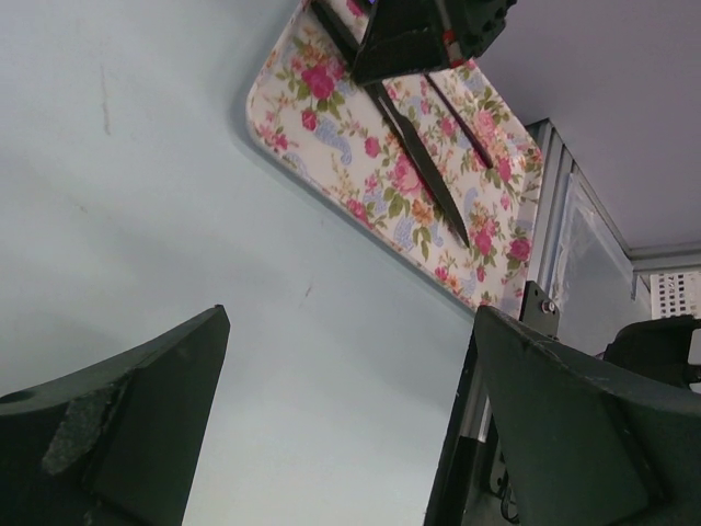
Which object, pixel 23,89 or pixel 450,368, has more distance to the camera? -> Pixel 450,368
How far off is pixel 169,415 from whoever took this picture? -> 0.104 m
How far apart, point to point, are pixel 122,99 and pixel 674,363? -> 0.371 m
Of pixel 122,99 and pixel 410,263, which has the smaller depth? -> Pixel 122,99
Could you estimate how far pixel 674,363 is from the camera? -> 0.288 m
